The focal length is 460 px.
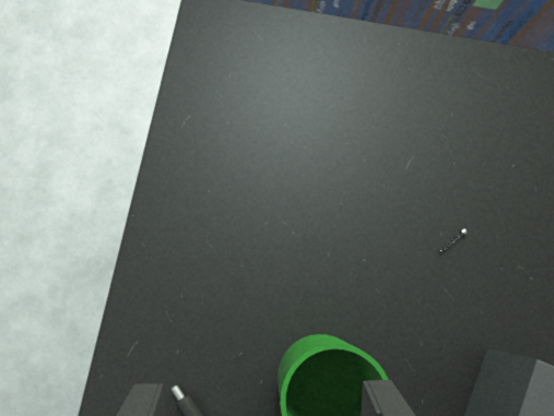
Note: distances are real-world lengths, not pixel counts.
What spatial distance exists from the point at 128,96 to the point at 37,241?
379mm

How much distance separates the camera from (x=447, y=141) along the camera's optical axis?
39.3 cm

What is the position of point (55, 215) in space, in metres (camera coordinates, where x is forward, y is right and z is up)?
(0.995, -0.484, -0.017)

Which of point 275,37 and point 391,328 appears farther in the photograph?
point 275,37

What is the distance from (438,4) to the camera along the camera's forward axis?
0.658 m

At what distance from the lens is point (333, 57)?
1.334 ft

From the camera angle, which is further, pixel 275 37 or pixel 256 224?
pixel 275 37

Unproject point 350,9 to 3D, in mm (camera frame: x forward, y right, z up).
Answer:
(700, 108, 293)

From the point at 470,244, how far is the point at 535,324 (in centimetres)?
7.8

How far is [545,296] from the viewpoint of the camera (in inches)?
14.54

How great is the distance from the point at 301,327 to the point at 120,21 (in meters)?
0.982

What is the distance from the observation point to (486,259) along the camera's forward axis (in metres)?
0.374

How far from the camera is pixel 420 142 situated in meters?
0.393

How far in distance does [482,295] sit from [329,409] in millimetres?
149

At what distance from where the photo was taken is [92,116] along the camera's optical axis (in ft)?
3.419

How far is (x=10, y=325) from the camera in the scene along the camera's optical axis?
3.104 ft
